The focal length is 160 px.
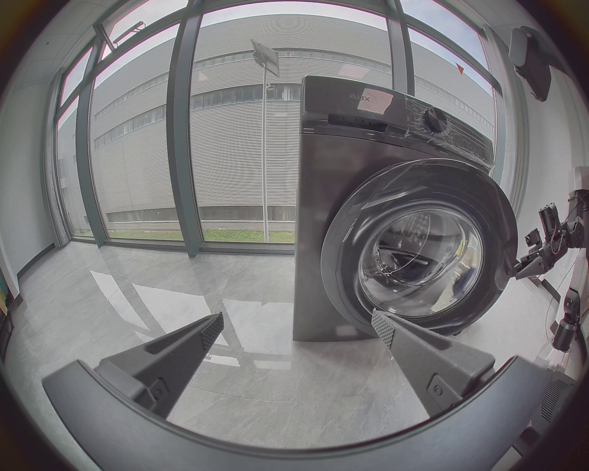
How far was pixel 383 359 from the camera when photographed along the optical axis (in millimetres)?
490

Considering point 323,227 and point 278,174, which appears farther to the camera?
point 278,174

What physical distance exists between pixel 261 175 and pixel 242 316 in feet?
2.769

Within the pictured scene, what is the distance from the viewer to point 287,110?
0.829 metres

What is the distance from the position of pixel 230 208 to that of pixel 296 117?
769 mm

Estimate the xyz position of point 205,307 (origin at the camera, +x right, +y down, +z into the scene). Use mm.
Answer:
(-449, 371, 712)

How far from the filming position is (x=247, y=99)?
791 mm

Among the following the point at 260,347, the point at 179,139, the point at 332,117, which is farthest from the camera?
the point at 179,139

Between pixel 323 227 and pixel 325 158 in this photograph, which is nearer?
pixel 325 158

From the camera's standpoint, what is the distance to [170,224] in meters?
1.148

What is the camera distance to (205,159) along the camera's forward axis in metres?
0.953

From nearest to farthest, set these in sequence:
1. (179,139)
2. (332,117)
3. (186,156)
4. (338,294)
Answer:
(332,117), (338,294), (179,139), (186,156)

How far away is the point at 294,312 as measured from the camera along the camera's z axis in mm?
490

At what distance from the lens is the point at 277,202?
1.093 metres

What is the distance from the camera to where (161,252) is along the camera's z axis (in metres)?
1.141

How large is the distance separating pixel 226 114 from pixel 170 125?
366mm

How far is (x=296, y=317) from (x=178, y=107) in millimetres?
1334

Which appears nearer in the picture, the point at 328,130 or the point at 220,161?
the point at 328,130

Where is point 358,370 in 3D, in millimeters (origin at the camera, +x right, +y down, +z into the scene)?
(243, 512, 463)

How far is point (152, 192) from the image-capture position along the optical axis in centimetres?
102.2

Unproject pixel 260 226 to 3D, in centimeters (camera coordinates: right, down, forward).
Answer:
(-25.0, -6.4, 117.5)

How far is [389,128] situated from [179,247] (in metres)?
1.507

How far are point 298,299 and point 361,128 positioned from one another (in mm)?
457
